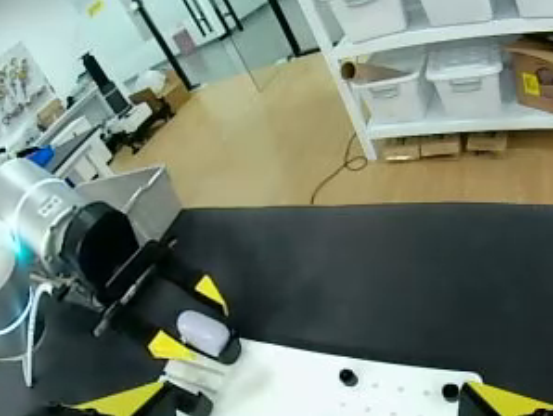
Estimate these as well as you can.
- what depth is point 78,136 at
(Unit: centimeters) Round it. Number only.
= 195
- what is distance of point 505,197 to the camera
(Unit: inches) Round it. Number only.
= 51
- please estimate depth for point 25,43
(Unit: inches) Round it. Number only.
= 137
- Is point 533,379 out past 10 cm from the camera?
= Yes.
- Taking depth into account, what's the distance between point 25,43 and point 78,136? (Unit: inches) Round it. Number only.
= 110
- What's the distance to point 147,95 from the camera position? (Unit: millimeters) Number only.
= 3959
